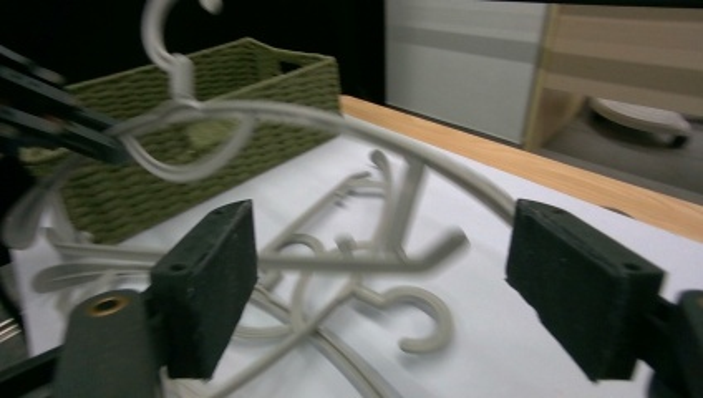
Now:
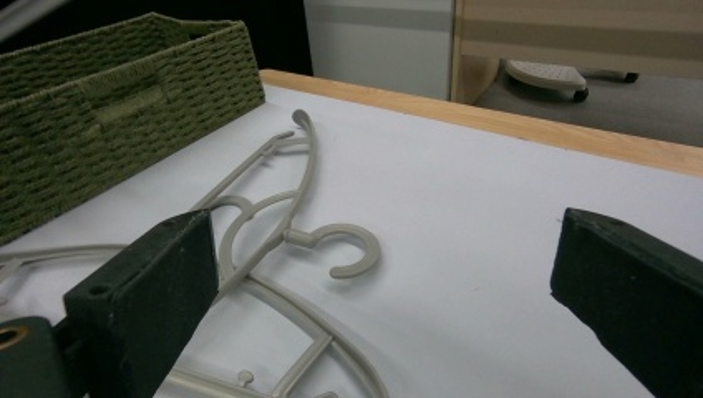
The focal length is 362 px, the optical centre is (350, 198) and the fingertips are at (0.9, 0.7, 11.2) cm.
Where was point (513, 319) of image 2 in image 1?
out of view
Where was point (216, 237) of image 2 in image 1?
[288, 279]
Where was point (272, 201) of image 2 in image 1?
[345, 248]
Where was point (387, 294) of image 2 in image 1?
[456, 378]
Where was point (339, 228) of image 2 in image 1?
[411, 291]
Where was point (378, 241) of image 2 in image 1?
[451, 315]
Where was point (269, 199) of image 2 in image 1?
[341, 246]
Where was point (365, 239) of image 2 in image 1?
[437, 310]
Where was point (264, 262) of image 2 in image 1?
[333, 318]
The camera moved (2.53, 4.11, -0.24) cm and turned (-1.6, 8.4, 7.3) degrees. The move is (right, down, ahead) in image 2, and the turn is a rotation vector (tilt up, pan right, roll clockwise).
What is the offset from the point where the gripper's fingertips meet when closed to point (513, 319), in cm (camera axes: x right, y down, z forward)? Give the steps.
In image 1: out of view, so can't triangulate
Estimated depth ≈ 24.4 cm
Right of the camera = (x - centre x) * depth / focal length = (513 - 350) * 24.4 / 362 = 11.0 cm
Down from the camera = (y - centre y) * depth / focal length = (319 - 198) * 24.4 / 362 = 8.2 cm
From the fingertips = (right, down, depth) - fingertips = (11.0, 8.2, 24.4) - (0.9, 0.7, 11.2) = (10.1, 7.5, 13.2) cm
Between the fingers? no
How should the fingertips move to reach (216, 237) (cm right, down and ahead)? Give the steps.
In image 1: (288, 279)
Lens distortion: small
Corrected for the turn = (288, 279) rotated by (1.6, -8.4, -7.3) degrees = (243, 282)
Disparity in y = 282 - 237 = 45 px
Pixels from centre = 282 - 198 = 84 px
Depth = (focal length * move down - pixels from centre * move ahead) / disparity = (362 * 4.11 - 84 * (-0.24)) / 45 = (1487.82 - (-20.16)) / 45 = 1507.98 / 45 = 33.5 cm
Right of the camera = (x - centre x) * depth / focal length = (216 - 350) * 33.5 / 362 = -12.4 cm
Down from the camera = (y - centre y) * depth / focal length = (237 - 198) * 33.5 / 362 = 3.6 cm
From the fingertips = (right, down, depth) - fingertips = (-12.4, 3.6, 33.5) - (0.9, 0.7, 11.2) = (-13.3, 2.9, 22.3) cm
Between the fingers? no
